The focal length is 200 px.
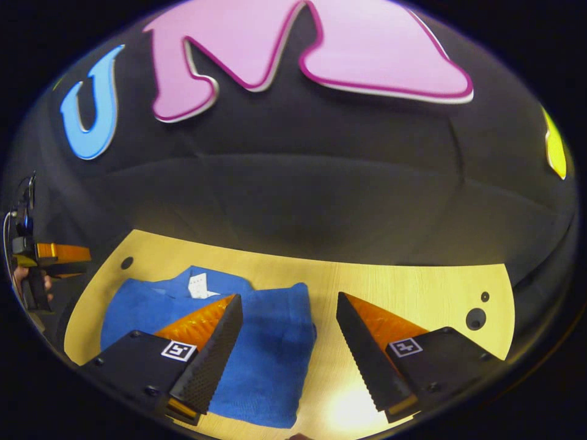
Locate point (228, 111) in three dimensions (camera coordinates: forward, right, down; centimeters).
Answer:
(18.4, -7.3, -14.3)

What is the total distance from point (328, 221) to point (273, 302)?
6.72 inches

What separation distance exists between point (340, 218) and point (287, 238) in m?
0.108

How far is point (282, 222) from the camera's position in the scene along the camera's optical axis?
31.1 centimetres

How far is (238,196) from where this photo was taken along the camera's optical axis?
0.289 meters

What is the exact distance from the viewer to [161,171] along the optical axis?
282mm

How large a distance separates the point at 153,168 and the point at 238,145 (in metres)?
0.196

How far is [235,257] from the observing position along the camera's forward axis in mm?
404

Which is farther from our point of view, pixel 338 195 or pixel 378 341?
pixel 338 195

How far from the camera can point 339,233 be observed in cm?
30.1

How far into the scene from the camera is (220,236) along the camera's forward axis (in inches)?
15.63

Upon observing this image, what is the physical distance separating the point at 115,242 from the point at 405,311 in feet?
2.783

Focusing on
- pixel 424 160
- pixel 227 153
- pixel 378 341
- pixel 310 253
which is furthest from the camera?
pixel 310 253

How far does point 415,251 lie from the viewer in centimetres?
29.2

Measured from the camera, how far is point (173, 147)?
0.237m

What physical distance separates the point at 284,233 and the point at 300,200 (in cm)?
9.0

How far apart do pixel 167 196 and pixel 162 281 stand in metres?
0.214

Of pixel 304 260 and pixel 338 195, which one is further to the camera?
pixel 304 260

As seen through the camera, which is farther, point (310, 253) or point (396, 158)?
point (310, 253)

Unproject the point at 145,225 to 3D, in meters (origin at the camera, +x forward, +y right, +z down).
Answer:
(0.476, -0.451, 0.017)

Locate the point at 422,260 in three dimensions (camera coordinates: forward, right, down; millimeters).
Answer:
(308, 249, 85)

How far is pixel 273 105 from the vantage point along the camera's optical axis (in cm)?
17.1

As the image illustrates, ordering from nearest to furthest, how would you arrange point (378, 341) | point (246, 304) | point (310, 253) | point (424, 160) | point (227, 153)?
point (378, 341)
point (424, 160)
point (227, 153)
point (246, 304)
point (310, 253)
